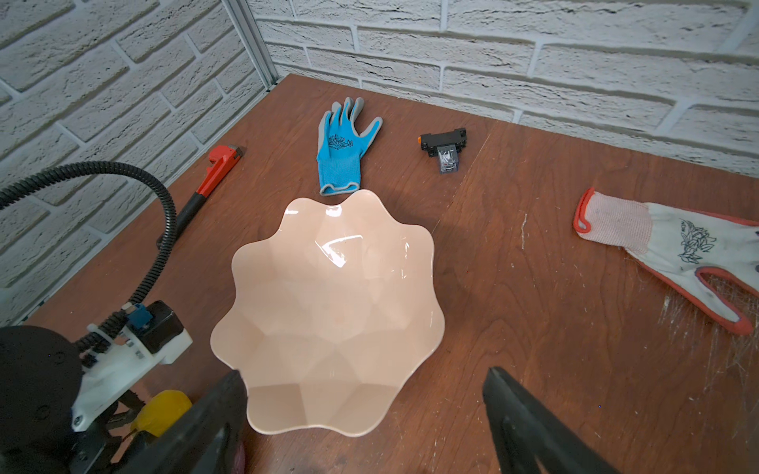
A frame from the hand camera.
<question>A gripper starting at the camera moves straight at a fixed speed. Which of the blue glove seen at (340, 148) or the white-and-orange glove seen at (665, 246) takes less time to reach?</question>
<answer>the white-and-orange glove</answer>
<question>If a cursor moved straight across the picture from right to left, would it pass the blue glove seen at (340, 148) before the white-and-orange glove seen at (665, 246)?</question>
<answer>no</answer>
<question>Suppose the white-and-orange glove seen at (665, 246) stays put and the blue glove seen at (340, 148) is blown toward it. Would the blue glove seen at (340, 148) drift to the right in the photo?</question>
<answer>yes</answer>
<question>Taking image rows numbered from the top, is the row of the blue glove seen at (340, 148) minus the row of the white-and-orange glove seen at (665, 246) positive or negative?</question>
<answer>negative</answer>
